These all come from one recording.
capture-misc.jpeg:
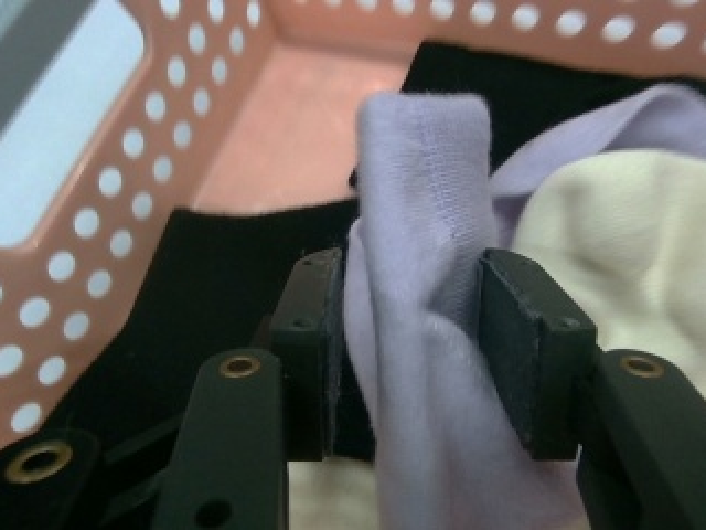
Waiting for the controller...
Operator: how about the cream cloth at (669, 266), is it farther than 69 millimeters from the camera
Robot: Yes
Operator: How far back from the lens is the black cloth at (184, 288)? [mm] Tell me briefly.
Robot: I'd estimate 163 millimeters.
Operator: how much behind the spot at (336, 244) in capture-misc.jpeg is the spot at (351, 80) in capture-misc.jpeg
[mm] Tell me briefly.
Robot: Roughly 39 millimeters farther from the camera.
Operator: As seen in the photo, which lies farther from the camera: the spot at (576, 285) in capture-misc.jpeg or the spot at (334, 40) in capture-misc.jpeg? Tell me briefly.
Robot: My answer is the spot at (334, 40) in capture-misc.jpeg.
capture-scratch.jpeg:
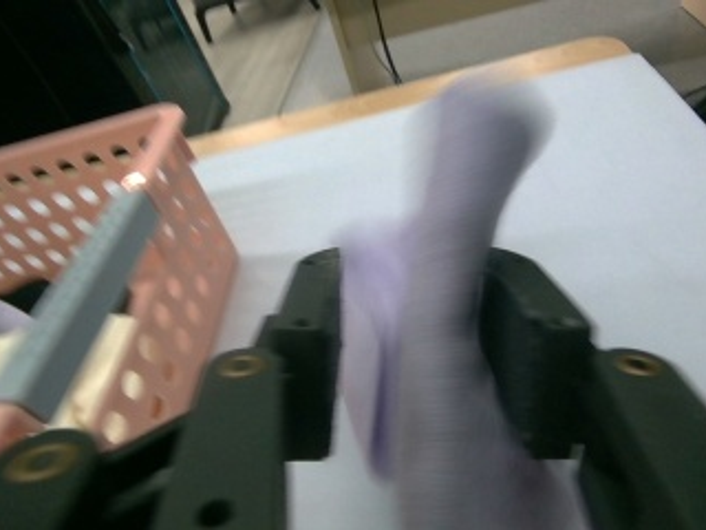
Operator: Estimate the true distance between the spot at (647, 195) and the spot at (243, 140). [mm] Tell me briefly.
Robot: 319 millimeters
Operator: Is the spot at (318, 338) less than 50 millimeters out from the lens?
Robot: No
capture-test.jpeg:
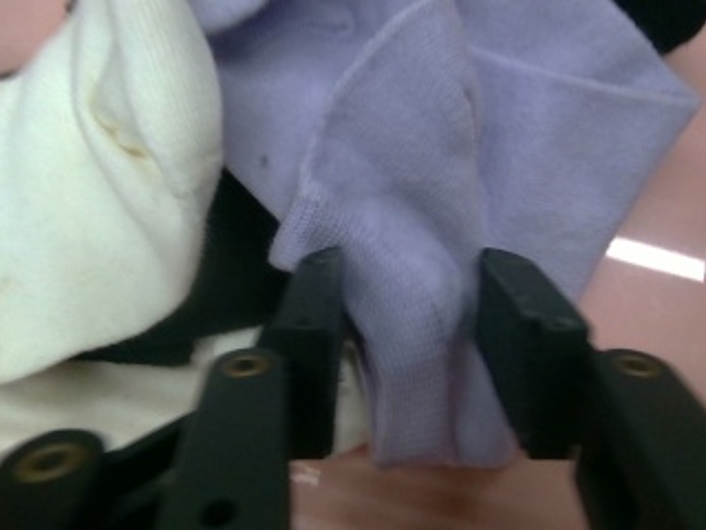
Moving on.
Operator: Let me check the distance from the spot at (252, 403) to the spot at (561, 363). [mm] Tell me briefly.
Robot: The distance is about 45 millimeters.
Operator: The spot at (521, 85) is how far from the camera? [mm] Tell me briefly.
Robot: 90 millimeters.
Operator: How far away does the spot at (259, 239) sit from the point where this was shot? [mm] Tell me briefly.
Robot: 99 millimeters or so.
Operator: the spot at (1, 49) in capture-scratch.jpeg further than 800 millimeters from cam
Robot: Yes
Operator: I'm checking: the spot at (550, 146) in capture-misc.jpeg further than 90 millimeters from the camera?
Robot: Yes
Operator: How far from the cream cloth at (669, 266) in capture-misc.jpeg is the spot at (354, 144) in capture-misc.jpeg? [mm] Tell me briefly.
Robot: Around 116 millimeters.
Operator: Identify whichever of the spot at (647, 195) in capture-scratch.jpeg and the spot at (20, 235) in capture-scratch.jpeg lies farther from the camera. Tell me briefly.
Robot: That's the spot at (20, 235) in capture-scratch.jpeg.
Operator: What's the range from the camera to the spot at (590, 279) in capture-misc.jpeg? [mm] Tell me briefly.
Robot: 114 millimeters from the camera.
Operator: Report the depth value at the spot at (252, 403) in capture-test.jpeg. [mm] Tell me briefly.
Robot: It's 63 millimeters away.
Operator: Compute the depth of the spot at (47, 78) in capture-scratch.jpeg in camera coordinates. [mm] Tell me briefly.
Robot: Maybe 1210 millimeters.
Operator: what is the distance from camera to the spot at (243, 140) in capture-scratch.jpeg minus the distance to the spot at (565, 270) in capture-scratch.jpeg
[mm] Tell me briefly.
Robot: Roughly 230 millimeters farther from the camera.
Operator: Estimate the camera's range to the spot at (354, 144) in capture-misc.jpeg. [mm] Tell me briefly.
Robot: 185 millimeters, roughly.
